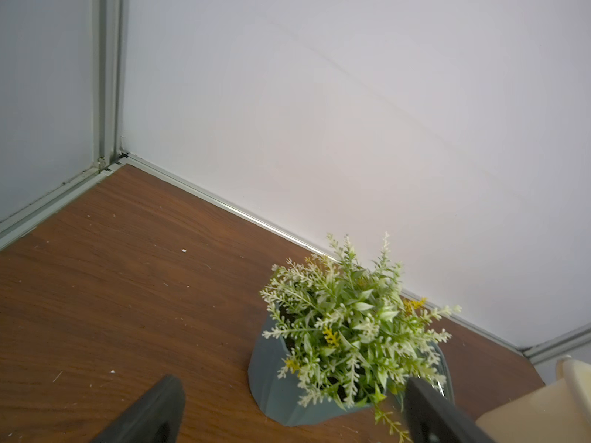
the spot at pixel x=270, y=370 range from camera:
23 cm.
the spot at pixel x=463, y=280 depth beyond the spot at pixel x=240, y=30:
22 cm.
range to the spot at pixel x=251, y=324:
35 cm.
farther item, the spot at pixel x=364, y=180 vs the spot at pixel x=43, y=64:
The spot at pixel x=364, y=180.
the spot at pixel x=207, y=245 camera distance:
42 cm.
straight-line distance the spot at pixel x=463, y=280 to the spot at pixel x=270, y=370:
57 cm.
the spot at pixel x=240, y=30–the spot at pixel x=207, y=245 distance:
31 cm.
